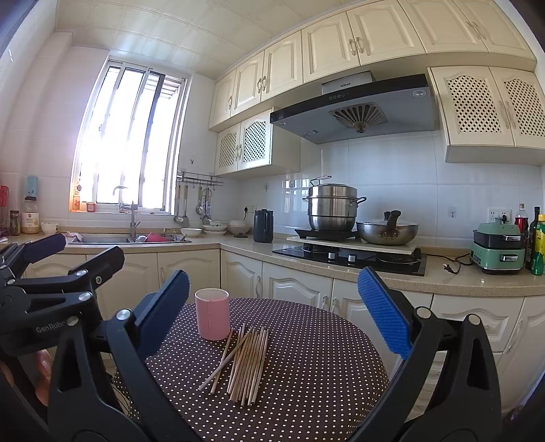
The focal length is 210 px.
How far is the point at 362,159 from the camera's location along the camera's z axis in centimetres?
124.4

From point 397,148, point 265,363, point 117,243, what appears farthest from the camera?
point 397,148

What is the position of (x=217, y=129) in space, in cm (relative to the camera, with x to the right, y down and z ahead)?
(-52.0, -74.9, 179.9)

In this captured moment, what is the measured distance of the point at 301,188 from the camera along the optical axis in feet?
5.231

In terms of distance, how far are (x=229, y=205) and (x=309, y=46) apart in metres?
1.527

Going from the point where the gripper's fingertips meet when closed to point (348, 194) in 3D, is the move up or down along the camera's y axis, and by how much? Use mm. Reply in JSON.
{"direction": "up", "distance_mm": 112}

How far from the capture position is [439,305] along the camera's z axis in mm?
467

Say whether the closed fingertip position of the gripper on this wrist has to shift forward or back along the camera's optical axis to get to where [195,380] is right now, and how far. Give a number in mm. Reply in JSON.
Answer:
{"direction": "forward", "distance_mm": 125}

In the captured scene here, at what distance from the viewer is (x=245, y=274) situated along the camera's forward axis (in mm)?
1126

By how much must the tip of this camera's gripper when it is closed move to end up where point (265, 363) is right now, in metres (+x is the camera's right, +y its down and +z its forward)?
(-0.016, 0.264, 0.201)

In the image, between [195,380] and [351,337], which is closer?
[195,380]

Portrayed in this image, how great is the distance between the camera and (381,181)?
1156 millimetres

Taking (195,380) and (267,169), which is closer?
(195,380)

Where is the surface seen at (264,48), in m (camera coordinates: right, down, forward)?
(-0.068, -1.286, 1.298)

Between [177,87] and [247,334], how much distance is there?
208.6 cm

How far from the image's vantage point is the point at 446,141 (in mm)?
653

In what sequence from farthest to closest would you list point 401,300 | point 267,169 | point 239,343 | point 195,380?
point 267,169
point 239,343
point 195,380
point 401,300

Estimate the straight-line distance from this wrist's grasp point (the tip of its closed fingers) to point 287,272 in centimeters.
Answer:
83.0

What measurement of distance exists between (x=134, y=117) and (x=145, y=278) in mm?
1325

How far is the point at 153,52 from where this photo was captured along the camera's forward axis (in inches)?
47.33

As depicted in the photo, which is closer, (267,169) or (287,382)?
(287,382)

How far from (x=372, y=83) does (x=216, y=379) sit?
1.081 meters

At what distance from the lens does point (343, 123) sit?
1.093 metres

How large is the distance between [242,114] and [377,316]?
166.1 centimetres

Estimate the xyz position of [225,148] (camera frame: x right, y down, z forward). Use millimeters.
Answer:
(-426, -545, 1777)

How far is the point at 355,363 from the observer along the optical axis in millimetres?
314

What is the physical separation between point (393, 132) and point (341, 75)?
47.5 centimetres
